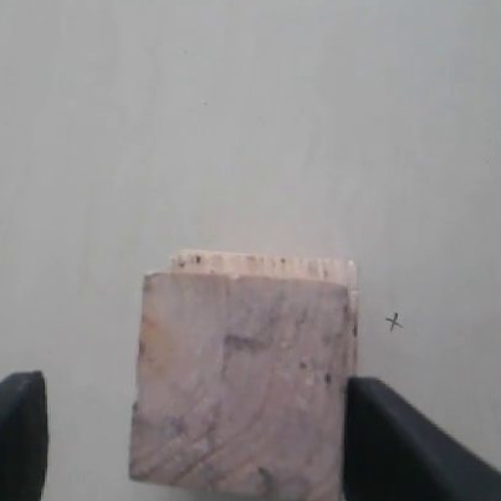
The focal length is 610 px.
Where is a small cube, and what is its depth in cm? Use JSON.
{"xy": [248, 343], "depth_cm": 10.9}
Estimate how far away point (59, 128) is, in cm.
38.1
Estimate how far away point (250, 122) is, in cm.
35.5
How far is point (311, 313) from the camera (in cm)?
10.8
